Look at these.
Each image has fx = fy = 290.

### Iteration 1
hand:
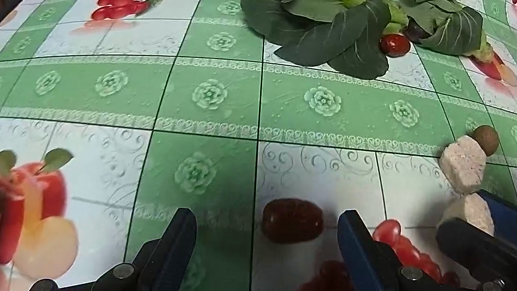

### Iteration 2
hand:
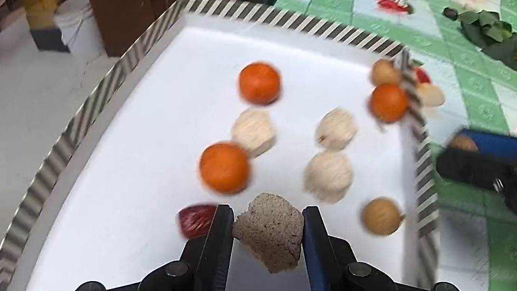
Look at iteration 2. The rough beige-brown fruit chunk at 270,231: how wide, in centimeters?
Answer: 3.0
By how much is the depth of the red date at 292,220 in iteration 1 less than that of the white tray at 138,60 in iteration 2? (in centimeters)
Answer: 9.4
